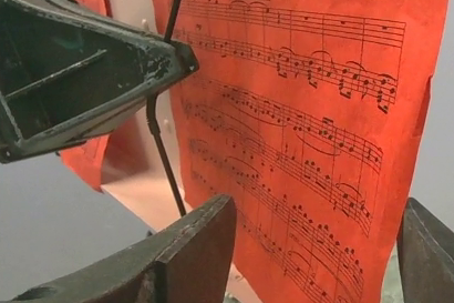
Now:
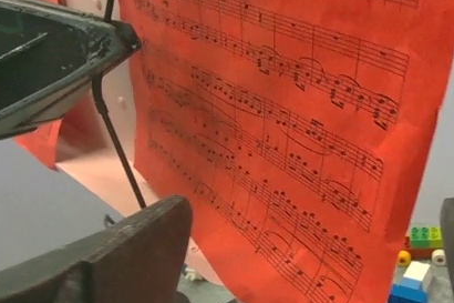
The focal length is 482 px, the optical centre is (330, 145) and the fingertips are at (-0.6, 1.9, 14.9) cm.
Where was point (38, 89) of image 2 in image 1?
[94, 106]
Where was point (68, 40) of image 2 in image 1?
[126, 58]
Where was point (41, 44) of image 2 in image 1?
[99, 61]
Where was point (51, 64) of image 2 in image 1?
[108, 82]
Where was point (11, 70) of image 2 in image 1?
[68, 86]
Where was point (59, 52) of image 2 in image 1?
[117, 70]
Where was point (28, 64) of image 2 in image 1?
[85, 81]
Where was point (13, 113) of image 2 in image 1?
[68, 129]
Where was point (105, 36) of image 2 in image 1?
[164, 56]
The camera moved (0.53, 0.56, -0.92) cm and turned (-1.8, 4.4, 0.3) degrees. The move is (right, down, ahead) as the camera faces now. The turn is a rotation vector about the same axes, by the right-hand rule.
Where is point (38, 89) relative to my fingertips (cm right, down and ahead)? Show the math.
Same point in image 1: (94, 106)
Lens distortion: small
Corrected for the turn = (94, 106) rotated by (1.8, -4.4, -0.3) degrees = (45, 90)
Shift in x = 45 − 38 = 7 px, too small to triangulate
Depth by eye ≈ 21.3 cm
Right of the camera ≈ -13.1 cm
Down from the camera ≈ -2.5 cm
Offset = (right, down, depth) − fingertips = (-13.1, -2.5, 21.3) − (-0.6, 1.9, 14.9) = (-12.5, -4.4, 6.4) cm
Would closing now pinch that exact spot? no
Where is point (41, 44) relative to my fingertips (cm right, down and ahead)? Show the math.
Same point in image 1: (99, 61)
Lens distortion: small
Corrected for the turn = (99, 61) rotated by (1.8, -4.4, -0.3) degrees = (50, 43)
Shift in x = 50 − 41 = 9 px, too small to triangulate
Depth by eye ≈ 20.8 cm
Right of the camera = (x − centre x) × depth / focal length = (41 − 330) × 20.8 / 482 = -12.5 cm
Down from the camera = (y − centre y) × depth / focal length = (44 − 145) × 20.8 / 482 = -4.4 cm
Offset = (right, down, depth) − fingertips = (-12.5, -4.4, 20.8) − (-0.6, 1.9, 14.9) = (-11.9, -6.3, 5.9) cm
Would closing now pinch that exact spot? no
